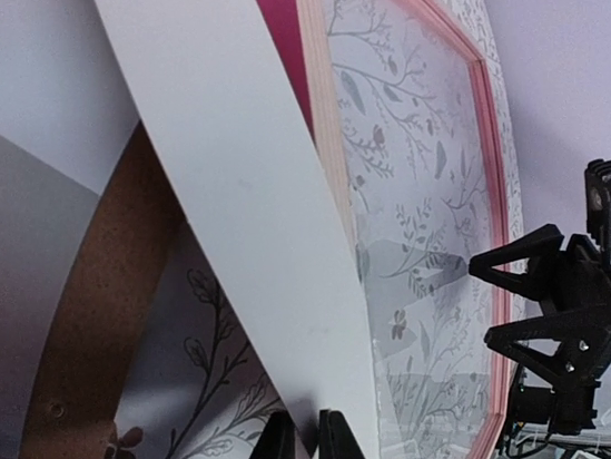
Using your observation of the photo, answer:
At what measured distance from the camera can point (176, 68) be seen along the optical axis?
7.3cm

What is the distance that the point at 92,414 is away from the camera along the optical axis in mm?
65

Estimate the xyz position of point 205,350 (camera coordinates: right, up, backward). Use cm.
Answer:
(-2.7, -3.2, -9.6)

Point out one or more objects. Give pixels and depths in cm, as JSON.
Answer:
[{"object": "brown backing board", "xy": [98, 339], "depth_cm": 6.9}]

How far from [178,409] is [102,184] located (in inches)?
2.32

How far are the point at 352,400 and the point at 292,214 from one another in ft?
0.207

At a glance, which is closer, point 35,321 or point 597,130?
point 35,321

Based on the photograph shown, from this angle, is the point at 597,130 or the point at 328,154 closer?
the point at 328,154

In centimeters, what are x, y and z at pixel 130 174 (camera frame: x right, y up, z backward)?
(-3.9, 1.2, -7.7)

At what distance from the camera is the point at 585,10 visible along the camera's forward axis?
477mm

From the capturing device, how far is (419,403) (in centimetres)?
20.7

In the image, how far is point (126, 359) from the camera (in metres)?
0.074

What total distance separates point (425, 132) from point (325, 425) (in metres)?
0.194

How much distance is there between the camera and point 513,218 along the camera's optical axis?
0.513 meters

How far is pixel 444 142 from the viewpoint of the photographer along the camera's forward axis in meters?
0.255

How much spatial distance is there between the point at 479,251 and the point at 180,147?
310 millimetres

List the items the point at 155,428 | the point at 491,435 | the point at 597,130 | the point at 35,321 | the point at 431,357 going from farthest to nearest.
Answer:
1. the point at 597,130
2. the point at 491,435
3. the point at 431,357
4. the point at 155,428
5. the point at 35,321

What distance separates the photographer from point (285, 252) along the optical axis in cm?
9.1
